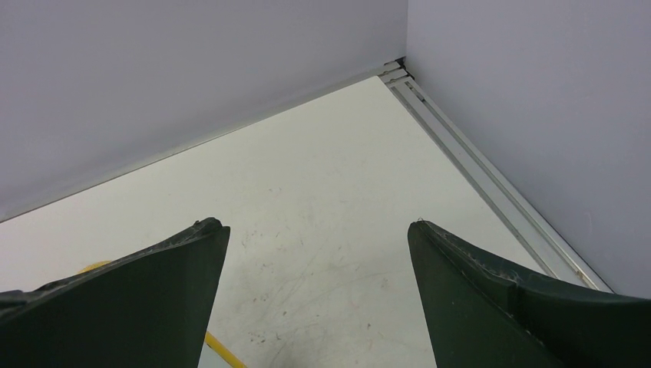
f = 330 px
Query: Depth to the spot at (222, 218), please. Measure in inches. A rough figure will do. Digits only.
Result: 21
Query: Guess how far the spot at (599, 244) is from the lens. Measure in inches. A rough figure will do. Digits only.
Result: 16
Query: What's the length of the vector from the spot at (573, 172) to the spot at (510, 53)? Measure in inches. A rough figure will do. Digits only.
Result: 7
